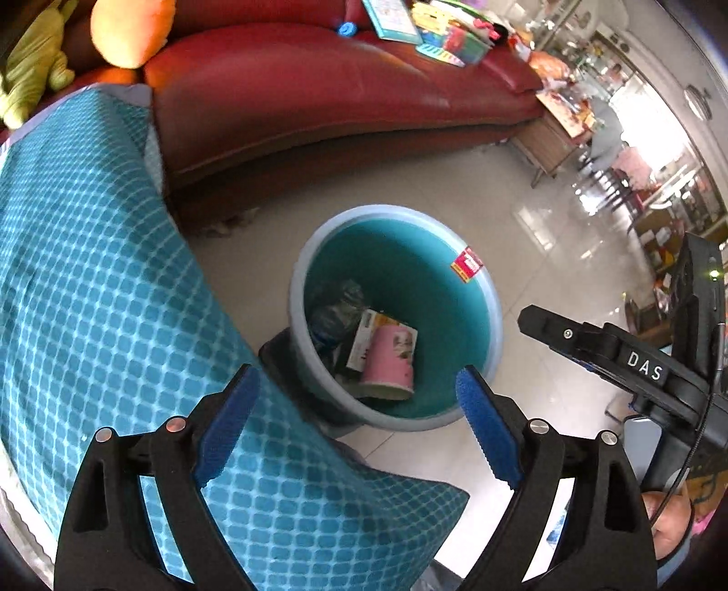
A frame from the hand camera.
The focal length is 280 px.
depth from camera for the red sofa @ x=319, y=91 16.2 inches
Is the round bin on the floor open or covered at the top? Open at the top
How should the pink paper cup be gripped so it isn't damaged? Gently, without squeezing hard
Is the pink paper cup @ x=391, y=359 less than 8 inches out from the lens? Nope
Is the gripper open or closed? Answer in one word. Open
